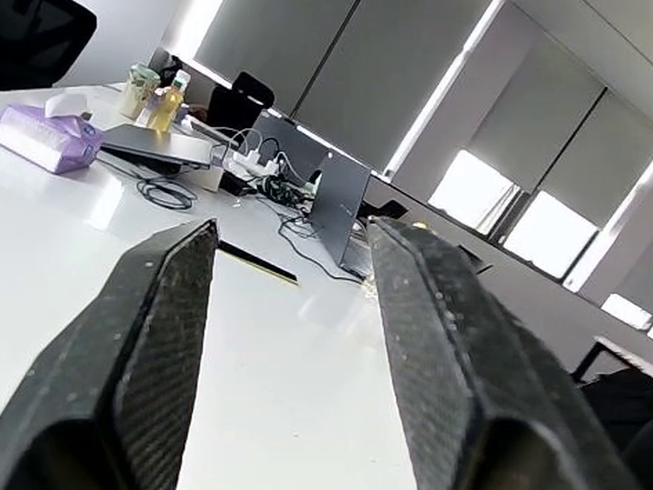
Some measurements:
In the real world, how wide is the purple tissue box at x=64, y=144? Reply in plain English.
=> To fit around the purple tissue box at x=64, y=144, the fingers should spread 6.8 cm.
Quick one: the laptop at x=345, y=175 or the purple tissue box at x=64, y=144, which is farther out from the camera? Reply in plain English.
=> Of the two, the purple tissue box at x=64, y=144 and the laptop at x=345, y=175, the farther is the laptop.
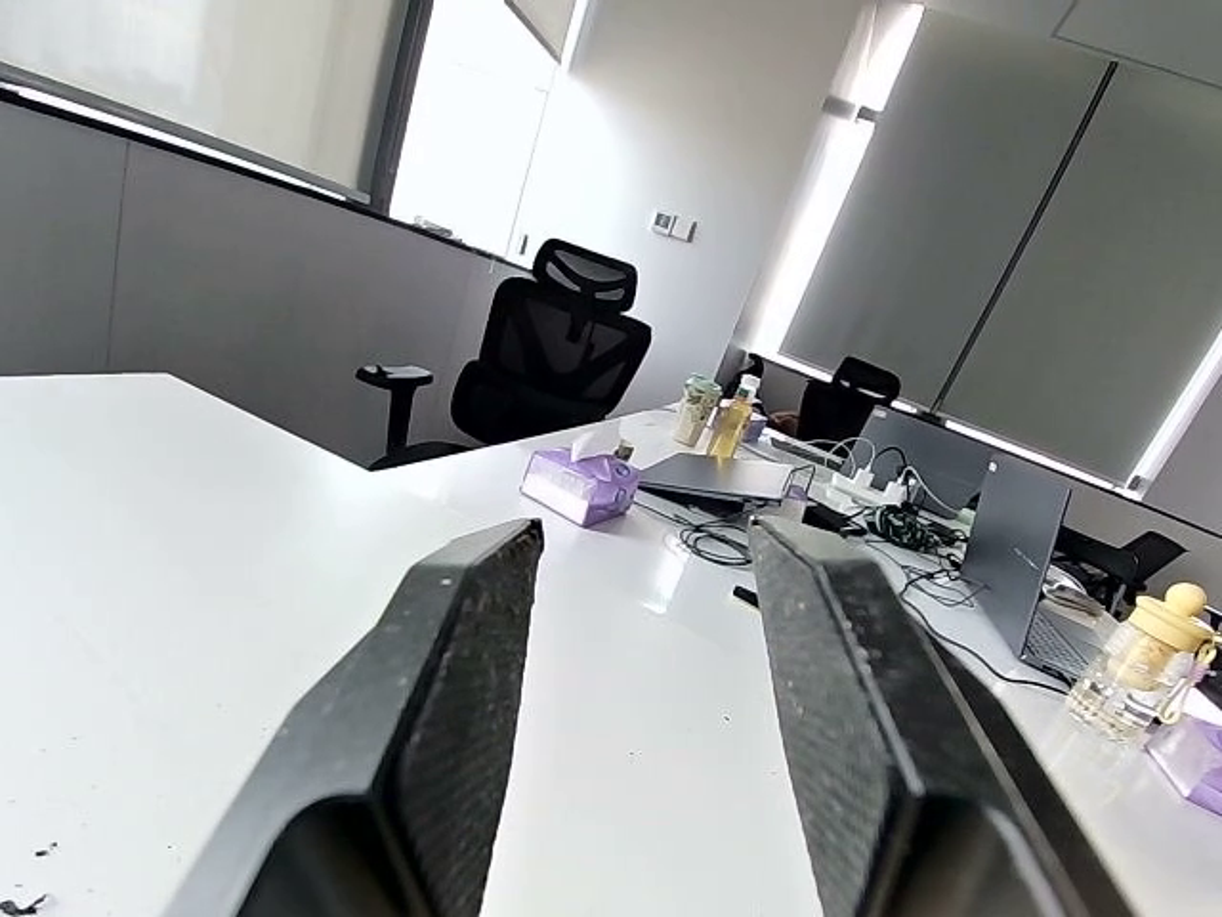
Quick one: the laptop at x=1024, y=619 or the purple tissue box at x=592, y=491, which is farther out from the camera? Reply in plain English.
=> Of the two, the purple tissue box at x=592, y=491 and the laptop at x=1024, y=619, the farther is the laptop.
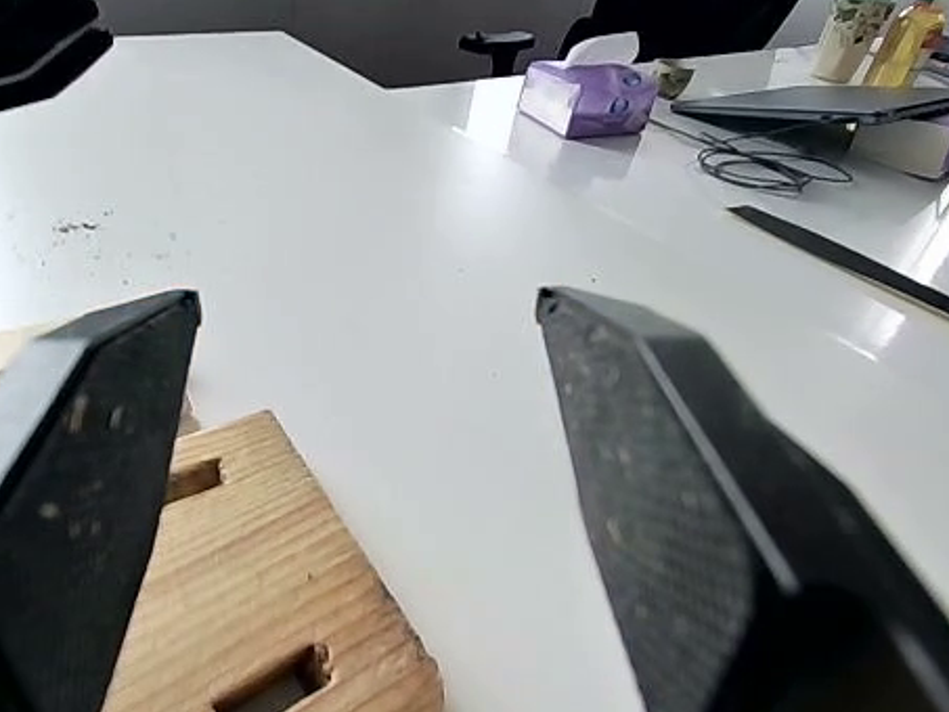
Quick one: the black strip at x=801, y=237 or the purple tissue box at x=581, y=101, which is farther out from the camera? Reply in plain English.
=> Of the two, the purple tissue box at x=581, y=101 and the black strip at x=801, y=237, the farther is the purple tissue box.
